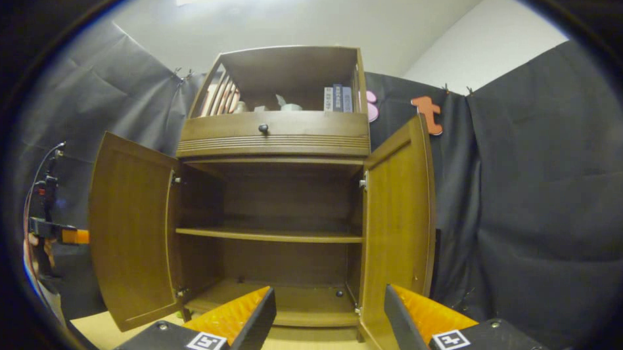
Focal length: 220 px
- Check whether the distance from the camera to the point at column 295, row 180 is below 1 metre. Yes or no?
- yes
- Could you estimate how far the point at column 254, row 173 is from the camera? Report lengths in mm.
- Around 695 millimetres.
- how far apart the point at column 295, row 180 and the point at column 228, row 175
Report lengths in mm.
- Straight line: 269 millimetres.
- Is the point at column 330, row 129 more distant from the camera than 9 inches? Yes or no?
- yes
